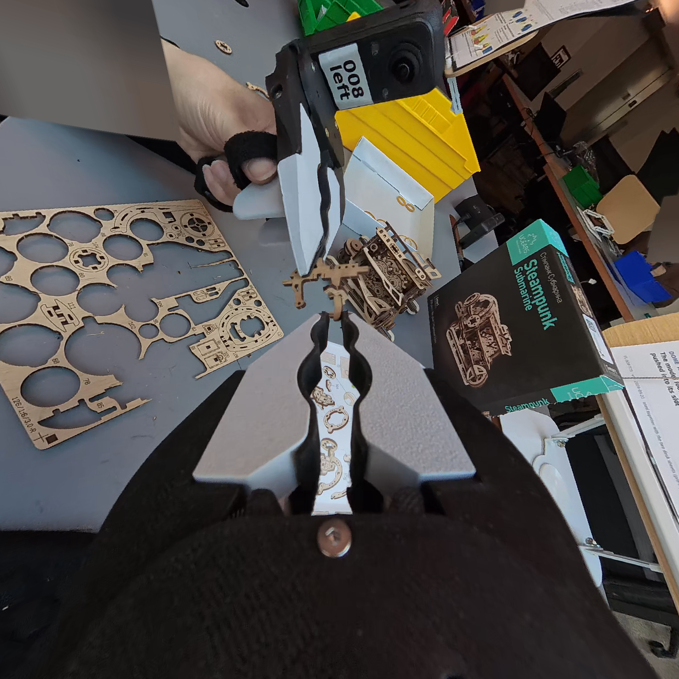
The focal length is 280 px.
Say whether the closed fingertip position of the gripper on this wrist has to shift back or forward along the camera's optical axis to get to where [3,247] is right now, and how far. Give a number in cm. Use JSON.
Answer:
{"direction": "forward", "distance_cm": 3.8}

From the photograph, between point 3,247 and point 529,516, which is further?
point 3,247

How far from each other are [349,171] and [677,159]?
1911 millimetres

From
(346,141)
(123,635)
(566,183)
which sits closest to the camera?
(123,635)

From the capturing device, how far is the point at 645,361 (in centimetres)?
30.7

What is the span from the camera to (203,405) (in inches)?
3.24

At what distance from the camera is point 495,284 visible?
337 mm

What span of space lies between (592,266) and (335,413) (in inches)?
76.14

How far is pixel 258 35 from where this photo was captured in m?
0.50

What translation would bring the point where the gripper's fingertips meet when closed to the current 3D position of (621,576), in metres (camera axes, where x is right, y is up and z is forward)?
(0.895, -0.766, 0.750)

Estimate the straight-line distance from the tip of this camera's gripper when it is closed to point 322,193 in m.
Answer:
0.10

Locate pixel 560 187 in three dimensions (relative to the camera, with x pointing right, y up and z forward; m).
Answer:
(1.333, 0.915, 1.719)

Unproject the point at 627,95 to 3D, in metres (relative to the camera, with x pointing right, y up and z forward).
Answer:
(3.978, 3.376, 3.939)

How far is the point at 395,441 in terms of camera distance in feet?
0.23

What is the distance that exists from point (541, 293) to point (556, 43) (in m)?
5.63

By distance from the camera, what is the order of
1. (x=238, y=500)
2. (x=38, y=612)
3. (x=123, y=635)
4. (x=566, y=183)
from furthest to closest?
(x=566, y=183), (x=38, y=612), (x=238, y=500), (x=123, y=635)

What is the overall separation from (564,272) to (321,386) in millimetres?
261

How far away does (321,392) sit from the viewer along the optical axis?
271mm

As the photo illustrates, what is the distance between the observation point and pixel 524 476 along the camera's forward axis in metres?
0.06

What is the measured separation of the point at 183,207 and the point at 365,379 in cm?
27.9

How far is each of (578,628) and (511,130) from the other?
10.773ft

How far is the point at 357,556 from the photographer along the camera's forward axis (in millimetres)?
48

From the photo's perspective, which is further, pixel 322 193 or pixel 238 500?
pixel 322 193

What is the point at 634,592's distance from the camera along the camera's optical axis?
0.85m

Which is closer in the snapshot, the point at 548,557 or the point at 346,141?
the point at 548,557

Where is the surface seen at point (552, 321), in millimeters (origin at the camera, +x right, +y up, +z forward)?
(200, 16, 267)

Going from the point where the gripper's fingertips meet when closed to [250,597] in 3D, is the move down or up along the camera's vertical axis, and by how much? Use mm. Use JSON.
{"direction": "down", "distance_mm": 53}
